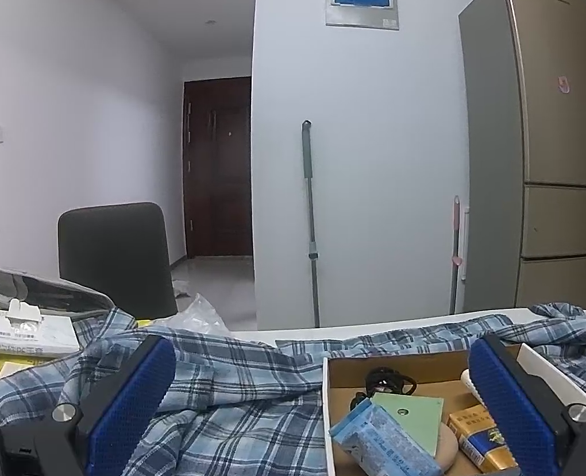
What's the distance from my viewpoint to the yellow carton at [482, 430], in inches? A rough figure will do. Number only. 9
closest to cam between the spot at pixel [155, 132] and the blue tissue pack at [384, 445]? blue tissue pack at [384, 445]
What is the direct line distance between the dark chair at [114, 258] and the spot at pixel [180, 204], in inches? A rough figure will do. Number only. 129
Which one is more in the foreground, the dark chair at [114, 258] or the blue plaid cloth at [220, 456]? blue plaid cloth
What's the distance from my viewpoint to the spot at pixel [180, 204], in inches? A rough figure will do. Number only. 160
